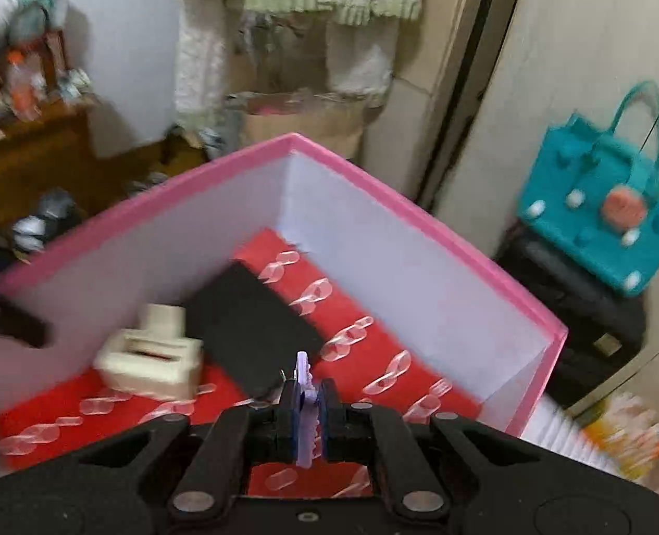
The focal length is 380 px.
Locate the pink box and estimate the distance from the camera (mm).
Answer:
(390,245), 233 mm

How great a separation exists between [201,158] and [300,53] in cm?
62.9

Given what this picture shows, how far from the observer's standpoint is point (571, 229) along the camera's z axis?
60.5 cm

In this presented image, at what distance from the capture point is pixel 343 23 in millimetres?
765

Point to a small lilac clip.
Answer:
(305,410)

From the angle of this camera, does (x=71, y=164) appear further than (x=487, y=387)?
Yes

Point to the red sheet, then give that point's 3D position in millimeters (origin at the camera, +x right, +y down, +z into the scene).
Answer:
(364, 358), at (23, 59, 249)

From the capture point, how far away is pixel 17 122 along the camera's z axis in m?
0.676

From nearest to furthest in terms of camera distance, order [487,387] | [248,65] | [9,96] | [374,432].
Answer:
1. [374,432]
2. [487,387]
3. [9,96]
4. [248,65]

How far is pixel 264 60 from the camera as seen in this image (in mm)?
1233

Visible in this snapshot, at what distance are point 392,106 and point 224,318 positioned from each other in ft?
3.315

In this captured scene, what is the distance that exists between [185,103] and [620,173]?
0.871 meters

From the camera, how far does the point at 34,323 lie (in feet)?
0.477

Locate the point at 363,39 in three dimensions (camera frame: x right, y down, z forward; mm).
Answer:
(95, -600, 891)

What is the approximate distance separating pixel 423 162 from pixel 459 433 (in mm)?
1153

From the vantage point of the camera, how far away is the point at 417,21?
862 mm

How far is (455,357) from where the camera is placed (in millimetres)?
240

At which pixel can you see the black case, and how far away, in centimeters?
(250,327), 23.2 centimeters

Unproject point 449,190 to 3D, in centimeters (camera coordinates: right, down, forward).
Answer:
(30.6, -19.8, 94.7)

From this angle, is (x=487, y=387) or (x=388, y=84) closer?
(x=487, y=387)

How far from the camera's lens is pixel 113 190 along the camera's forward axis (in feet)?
4.017
